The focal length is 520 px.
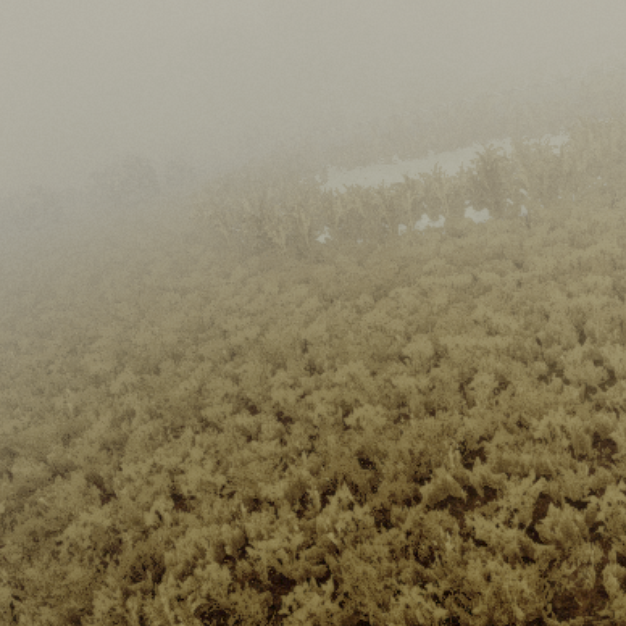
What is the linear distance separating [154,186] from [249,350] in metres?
32.7

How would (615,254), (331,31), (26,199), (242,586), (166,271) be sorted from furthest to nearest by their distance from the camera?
(331,31), (26,199), (166,271), (615,254), (242,586)

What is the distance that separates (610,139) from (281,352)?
40.9 ft

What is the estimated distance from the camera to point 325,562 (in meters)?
6.26

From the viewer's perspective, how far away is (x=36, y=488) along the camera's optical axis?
9.48 metres

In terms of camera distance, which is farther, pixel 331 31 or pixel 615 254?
pixel 331 31

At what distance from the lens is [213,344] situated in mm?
11528

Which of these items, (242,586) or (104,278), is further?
(104,278)

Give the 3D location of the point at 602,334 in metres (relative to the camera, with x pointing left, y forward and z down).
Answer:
(-4.61, 7.82, 0.33)

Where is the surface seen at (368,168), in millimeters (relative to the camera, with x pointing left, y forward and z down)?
(-3351, 29738, -8621)

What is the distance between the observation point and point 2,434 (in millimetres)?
11212

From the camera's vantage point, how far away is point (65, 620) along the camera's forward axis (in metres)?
6.59

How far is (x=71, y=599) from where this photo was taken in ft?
21.3

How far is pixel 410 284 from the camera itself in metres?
12.2

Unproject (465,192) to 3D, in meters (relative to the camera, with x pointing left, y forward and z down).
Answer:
(-4.96, 16.04, -3.93)

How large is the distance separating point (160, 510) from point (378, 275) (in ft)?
22.7

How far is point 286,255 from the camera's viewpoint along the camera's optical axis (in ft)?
52.9

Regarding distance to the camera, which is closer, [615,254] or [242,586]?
[242,586]

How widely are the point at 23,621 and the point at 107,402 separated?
4953 mm

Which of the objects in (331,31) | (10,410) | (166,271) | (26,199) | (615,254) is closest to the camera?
(615,254)

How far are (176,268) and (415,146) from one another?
1483cm

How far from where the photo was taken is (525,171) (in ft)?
45.2
